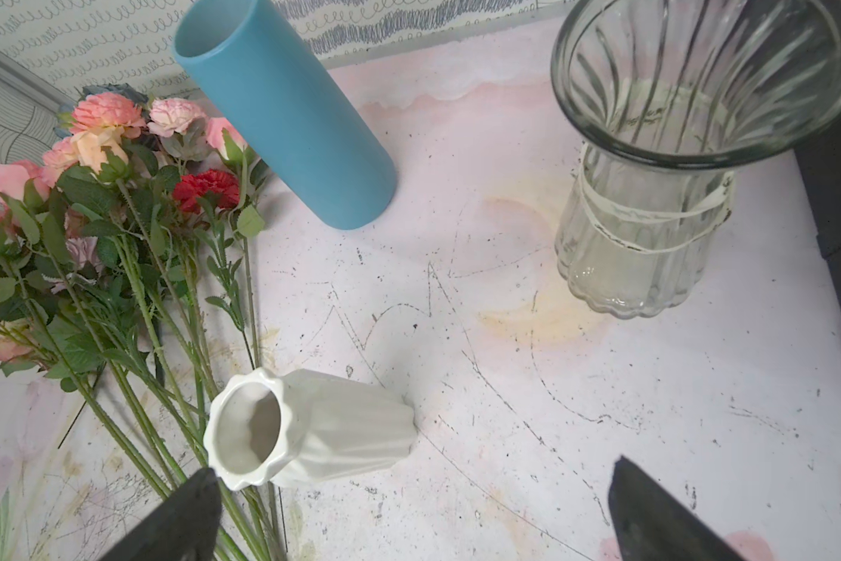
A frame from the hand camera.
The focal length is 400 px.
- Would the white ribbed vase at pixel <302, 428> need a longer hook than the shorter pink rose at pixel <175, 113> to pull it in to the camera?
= no
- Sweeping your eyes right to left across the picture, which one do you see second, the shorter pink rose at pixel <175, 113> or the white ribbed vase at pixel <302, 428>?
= the shorter pink rose
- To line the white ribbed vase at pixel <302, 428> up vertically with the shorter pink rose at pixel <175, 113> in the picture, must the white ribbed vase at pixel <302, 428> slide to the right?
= no
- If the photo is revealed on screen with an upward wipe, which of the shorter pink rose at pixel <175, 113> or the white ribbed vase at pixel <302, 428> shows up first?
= the white ribbed vase
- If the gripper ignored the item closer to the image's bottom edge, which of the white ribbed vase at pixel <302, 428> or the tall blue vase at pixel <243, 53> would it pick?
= the tall blue vase
